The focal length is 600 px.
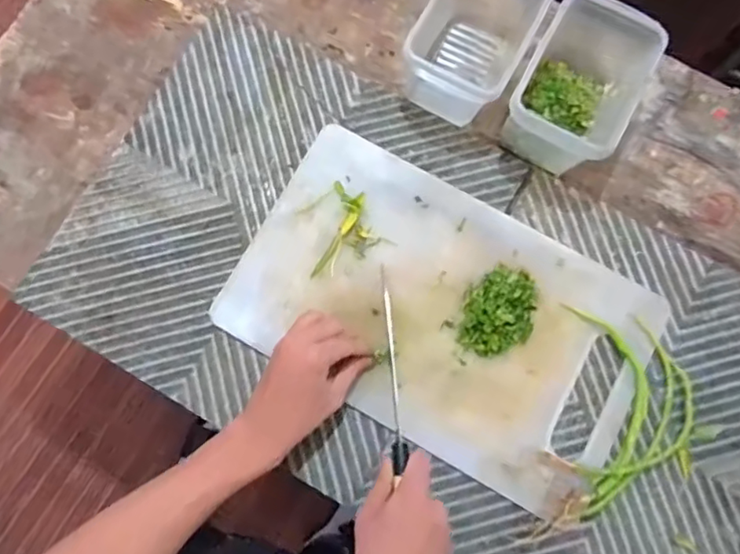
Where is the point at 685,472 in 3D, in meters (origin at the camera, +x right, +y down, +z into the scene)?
(0.291, 0.183, 0.606)

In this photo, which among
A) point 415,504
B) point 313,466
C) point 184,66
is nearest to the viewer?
point 415,504

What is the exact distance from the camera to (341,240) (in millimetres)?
611

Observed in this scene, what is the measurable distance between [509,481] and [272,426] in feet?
0.77

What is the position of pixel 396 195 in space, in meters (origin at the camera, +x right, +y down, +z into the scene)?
(0.024, -0.086, 0.630)

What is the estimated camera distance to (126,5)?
65.7cm

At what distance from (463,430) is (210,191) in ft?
1.15

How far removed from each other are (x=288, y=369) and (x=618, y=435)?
0.32 metres

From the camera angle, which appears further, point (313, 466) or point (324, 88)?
point (324, 88)

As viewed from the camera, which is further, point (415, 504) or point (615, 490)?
point (615, 490)

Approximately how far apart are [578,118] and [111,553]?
1.963ft

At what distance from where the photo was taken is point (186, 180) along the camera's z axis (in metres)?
0.61

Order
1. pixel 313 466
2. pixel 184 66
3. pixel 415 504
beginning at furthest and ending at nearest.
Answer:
pixel 184 66, pixel 313 466, pixel 415 504

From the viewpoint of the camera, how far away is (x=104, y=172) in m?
0.61

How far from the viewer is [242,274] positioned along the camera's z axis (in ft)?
1.93

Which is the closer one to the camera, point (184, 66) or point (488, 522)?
point (488, 522)

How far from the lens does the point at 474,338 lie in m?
0.60

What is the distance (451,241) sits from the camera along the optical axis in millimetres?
622

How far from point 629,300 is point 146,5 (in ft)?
2.03

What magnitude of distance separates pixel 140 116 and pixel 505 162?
0.40 m

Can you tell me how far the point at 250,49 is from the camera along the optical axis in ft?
2.13

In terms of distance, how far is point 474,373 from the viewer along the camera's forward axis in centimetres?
60.5

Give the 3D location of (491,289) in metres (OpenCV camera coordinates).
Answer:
(0.117, 0.012, 0.612)
